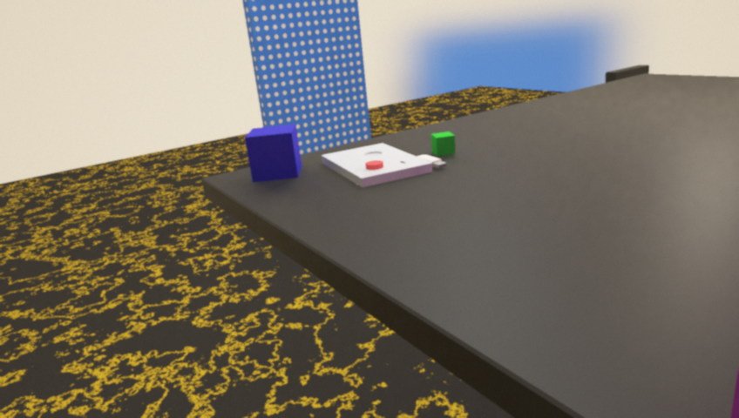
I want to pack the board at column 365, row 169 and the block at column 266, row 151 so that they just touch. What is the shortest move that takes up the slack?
3.0 cm.

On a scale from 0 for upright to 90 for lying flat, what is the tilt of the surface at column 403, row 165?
88 degrees.

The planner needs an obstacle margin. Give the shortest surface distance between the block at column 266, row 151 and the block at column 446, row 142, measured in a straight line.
18.5 cm.

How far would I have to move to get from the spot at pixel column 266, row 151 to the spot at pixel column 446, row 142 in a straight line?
24.3 cm.

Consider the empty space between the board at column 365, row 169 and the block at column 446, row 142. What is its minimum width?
4.2 cm.

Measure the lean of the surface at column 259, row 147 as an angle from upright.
0 degrees.

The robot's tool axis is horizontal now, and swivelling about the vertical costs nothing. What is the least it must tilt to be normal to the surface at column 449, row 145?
0 degrees.

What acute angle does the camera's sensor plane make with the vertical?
20 degrees.

